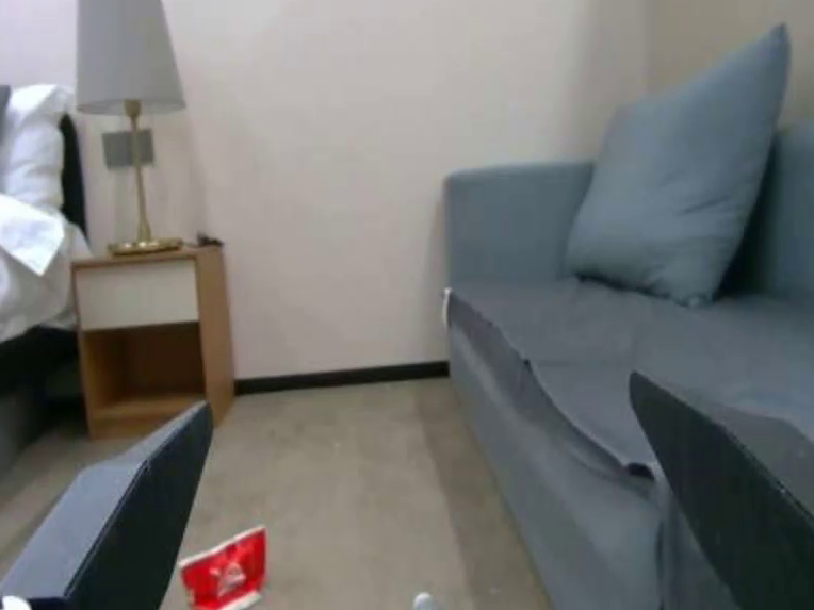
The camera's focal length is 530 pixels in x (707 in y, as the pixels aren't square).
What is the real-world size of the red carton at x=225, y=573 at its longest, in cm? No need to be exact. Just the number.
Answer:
14
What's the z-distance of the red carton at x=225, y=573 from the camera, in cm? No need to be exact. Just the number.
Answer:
90
